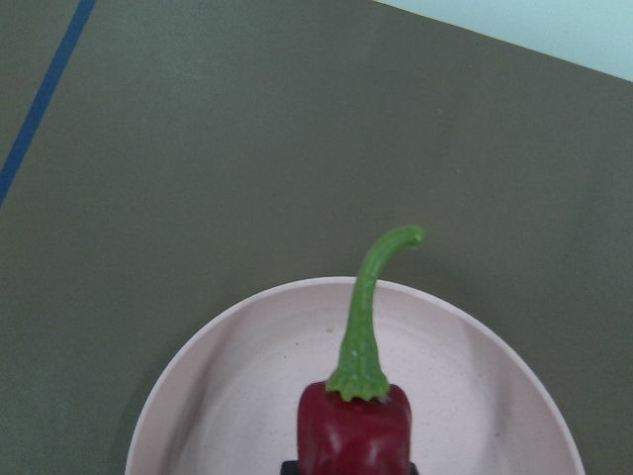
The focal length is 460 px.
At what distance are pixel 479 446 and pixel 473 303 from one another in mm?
65

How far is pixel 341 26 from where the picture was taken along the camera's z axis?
0.813 feet

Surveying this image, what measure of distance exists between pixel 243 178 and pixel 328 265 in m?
0.066

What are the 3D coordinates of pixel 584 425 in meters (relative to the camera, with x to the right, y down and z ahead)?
(0.123, 0.085, 0.210)

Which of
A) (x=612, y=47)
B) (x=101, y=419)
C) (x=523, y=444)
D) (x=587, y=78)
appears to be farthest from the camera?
(x=612, y=47)

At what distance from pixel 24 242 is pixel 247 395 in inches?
6.28

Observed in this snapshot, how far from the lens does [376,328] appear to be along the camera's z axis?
8.66 inches

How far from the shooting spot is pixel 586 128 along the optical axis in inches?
8.78

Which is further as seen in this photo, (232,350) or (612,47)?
(612,47)

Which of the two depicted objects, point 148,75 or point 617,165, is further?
point 148,75

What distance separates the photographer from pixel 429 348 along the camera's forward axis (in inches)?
8.46

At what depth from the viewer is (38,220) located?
266 mm

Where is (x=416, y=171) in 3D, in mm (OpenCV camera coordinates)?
(51, -35, 234)

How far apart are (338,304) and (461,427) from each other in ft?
0.263

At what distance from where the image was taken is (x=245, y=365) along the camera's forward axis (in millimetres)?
227

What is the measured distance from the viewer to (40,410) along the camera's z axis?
0.254m

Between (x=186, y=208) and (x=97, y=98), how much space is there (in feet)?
0.288

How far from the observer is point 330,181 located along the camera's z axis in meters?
0.240

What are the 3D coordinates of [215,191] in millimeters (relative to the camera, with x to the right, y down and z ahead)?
(-55, -26, 250)

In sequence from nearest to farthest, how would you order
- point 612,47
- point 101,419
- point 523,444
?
point 523,444 → point 101,419 → point 612,47

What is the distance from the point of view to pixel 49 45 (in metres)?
0.277

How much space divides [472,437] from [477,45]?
7.59 inches
